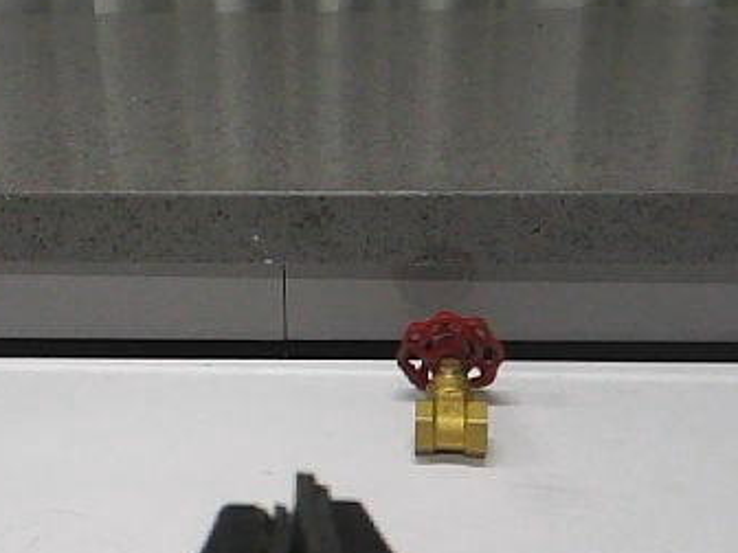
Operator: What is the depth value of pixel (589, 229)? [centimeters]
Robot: 56.3 cm
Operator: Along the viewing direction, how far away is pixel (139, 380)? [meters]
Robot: 0.565 m
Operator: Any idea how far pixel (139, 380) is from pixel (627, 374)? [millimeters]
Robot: 257 mm
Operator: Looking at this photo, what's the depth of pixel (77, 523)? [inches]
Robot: 17.5 in
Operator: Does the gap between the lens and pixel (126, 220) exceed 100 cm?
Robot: Nope
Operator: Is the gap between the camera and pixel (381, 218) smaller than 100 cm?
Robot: Yep
